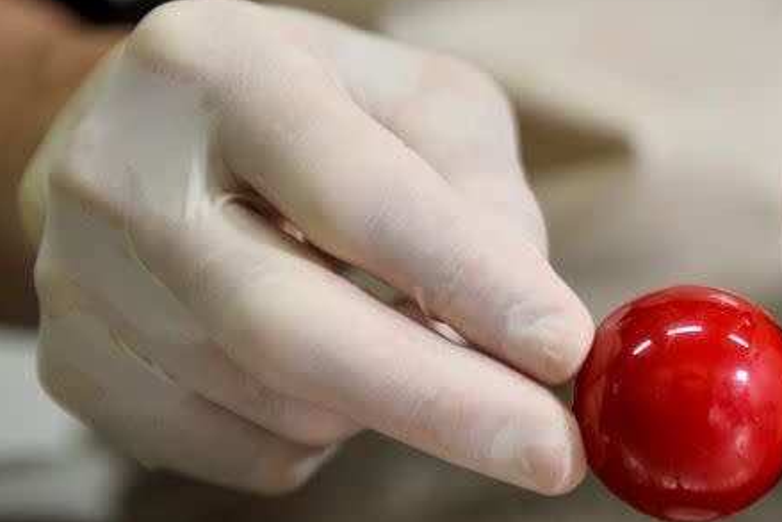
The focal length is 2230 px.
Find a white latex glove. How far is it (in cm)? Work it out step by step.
Position in the image: (268, 243)
Edges: (43, 146), (572, 371)
Size in the image = √((572 − 43)² + (371 − 146)²) = 575 px
Real size ≈ 10.9 cm
Depth = focal length × real size / size in the image = 2230 × 10.9 / 575 = 42.3 cm
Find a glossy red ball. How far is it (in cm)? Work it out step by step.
Position in the image: (690, 403)
Edges: (672, 521), (706, 287)
Size in the image = √((706 − 672)² + (521 − 287)²) = 236 px
Real size ≈ 4.2 cm
Depth = focal length × real size / size in the image = 2230 × 4.2 / 236 = 39.7 cm
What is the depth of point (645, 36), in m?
0.551
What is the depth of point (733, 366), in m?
0.393
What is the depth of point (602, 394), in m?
0.398
